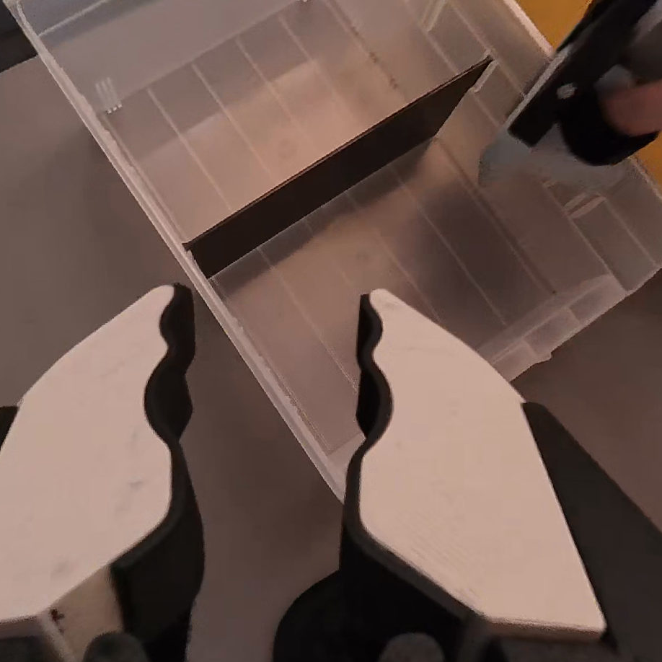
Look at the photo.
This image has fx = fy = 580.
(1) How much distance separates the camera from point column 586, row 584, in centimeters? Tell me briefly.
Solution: In camera coordinates, point column 586, row 584 has a depth of 6.9 cm.
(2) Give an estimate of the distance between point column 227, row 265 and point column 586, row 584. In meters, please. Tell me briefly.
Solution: The distance of point column 227, row 265 from point column 586, row 584 is about 0.314 m.
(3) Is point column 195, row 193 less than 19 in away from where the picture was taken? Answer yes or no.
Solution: Yes.
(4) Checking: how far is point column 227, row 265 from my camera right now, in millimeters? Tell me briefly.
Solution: From the lens, point column 227, row 265 is about 360 mm away.
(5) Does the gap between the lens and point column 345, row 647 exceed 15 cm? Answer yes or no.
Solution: Yes.
